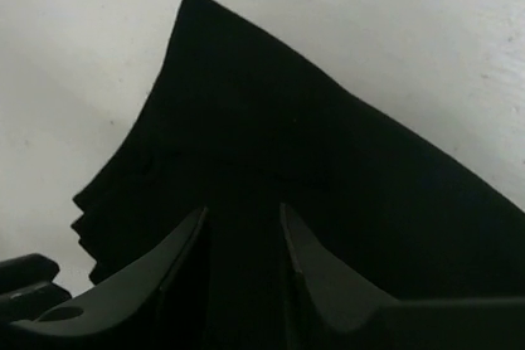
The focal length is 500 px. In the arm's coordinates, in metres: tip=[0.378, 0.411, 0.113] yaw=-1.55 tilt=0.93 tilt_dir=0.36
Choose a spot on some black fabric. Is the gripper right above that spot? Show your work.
Black fabric: at (242, 130)
Spot straight below the gripper: (320, 192)
Gap right in the picture ≈ -0.034 m
Gap up in the picture ≈ 0.028 m
Picture right, in the arm's axes = (cos(yaw), sin(yaw)) = (cos(-1.55), sin(-1.55)) = (0.021, -1.000)
Picture up, in the arm's axes = (-sin(yaw), cos(yaw)) = (1.000, 0.021)
Move = gap right × picture right + gap up × picture up = -0.034 × (0.021, -1.000) + 0.028 × (1.000, 0.021) = (0.027, 0.035) m
New position = tip + move = (0.378, 0.411) + (0.027, 0.035) = (0.405, 0.446) m
Length of the move = √(0.027² + 0.035²) = 0.044 m
Lined up (within 0.02 m)? 0.044 ≥ 0.02, so no
